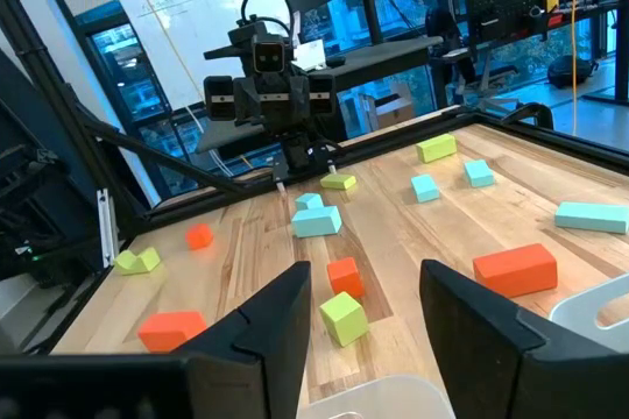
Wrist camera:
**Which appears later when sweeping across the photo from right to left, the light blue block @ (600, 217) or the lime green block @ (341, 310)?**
the lime green block

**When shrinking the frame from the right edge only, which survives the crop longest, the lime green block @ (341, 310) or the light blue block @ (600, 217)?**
the lime green block

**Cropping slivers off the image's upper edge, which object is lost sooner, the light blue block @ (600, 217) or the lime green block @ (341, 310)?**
the light blue block

